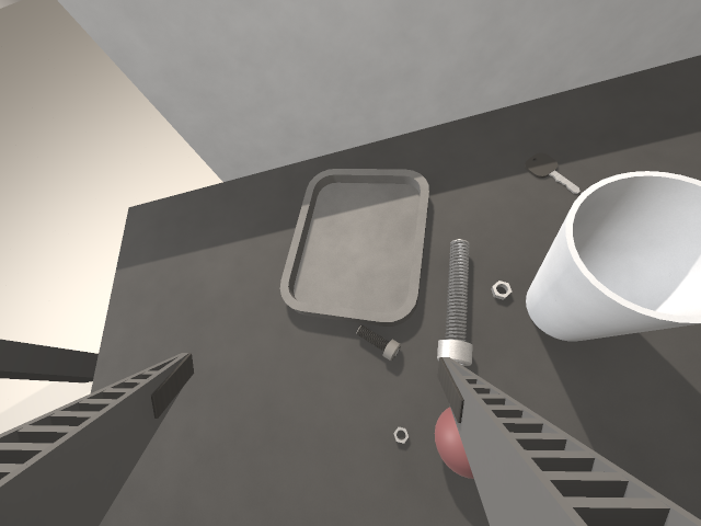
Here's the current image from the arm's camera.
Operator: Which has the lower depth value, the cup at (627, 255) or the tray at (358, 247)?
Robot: The nearer one is the cup.
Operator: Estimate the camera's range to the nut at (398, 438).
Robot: The nut at (398, 438) sits about 0.228m away.
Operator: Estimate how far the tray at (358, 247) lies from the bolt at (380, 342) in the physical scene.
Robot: 0.094m
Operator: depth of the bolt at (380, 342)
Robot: It's about 0.252m away.
